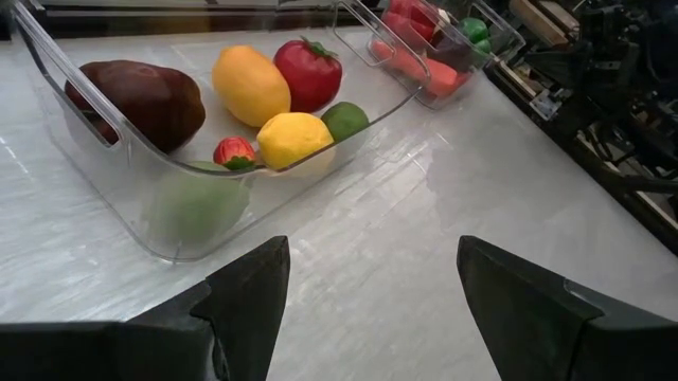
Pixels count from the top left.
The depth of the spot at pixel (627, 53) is 0.446 meters.
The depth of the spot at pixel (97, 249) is 0.202 meters.
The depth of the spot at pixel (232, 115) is 0.314 meters.
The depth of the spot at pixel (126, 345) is 0.039 meters.
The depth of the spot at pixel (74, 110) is 0.187 meters.
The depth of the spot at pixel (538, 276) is 0.076 meters.
